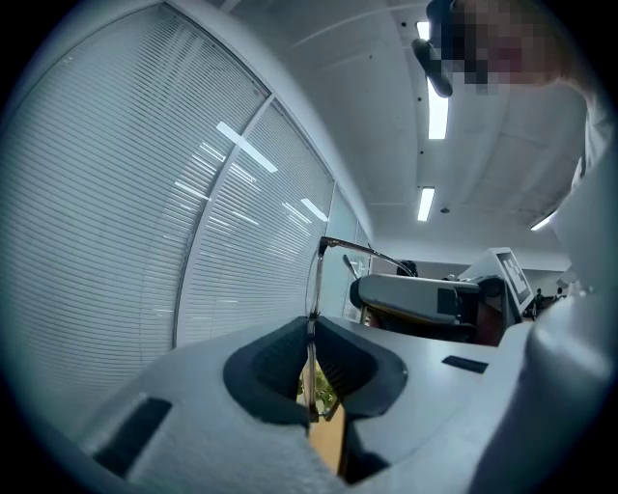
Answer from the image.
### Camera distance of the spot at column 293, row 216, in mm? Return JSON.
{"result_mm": 1069}

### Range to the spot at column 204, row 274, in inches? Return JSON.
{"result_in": 22.7}

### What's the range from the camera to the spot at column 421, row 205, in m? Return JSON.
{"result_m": 2.276}

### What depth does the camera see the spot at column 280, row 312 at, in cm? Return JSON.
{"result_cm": 101.4}

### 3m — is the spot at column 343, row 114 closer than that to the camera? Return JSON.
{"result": true}

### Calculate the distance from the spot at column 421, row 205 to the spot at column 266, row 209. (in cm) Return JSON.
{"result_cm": 279.4}

